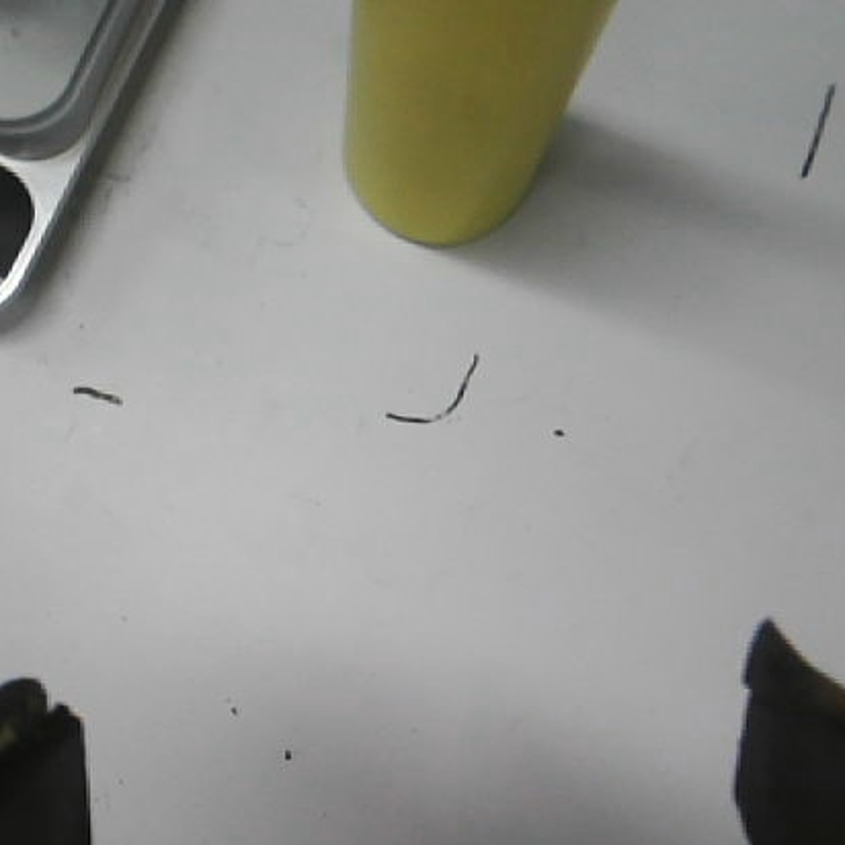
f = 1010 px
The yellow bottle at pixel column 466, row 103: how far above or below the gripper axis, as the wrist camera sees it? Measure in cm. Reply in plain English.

The yellow bottle at pixel column 466, row 103 is 6.7 cm up.

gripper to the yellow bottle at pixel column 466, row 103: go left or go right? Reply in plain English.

That's right.

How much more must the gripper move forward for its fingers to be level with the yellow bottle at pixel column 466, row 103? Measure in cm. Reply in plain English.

16.4 cm.

